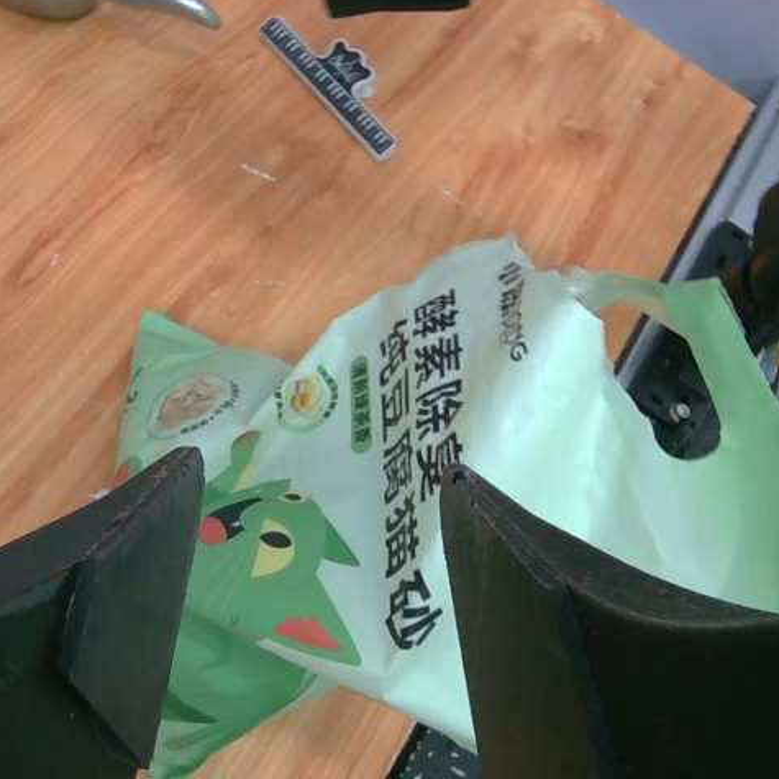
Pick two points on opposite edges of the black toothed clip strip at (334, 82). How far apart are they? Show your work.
Physical size ≈ 4.8 cm
Edges: (318, 98), (364, 55)
Size in the image = √((364 − 318)² + (98 − 55)²) = 63 px
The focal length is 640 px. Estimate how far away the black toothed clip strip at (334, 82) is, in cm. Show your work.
Depth = focal length × physical size / size in the image = 640 × 4.8 / 63 = 48.8 cm
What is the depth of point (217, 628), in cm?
28.6
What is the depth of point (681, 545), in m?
0.203
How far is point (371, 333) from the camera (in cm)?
32.1
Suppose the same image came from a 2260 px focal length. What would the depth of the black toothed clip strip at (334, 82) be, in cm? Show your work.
Depth = focal length × physical size / size in the image = 2260 × 4.8 / 63 = 172.2 cm
